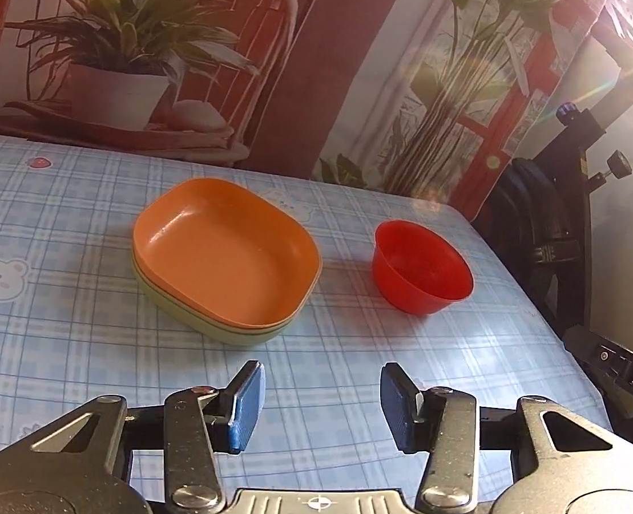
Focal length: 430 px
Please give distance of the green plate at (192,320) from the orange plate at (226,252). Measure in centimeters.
8.8 cm.
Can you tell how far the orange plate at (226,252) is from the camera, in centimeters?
36.6 cm.
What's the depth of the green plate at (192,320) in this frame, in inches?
11.6 in.
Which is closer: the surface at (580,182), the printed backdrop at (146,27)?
The printed backdrop at (146,27).
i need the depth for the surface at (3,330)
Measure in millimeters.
242 mm.
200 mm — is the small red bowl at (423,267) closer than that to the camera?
No.
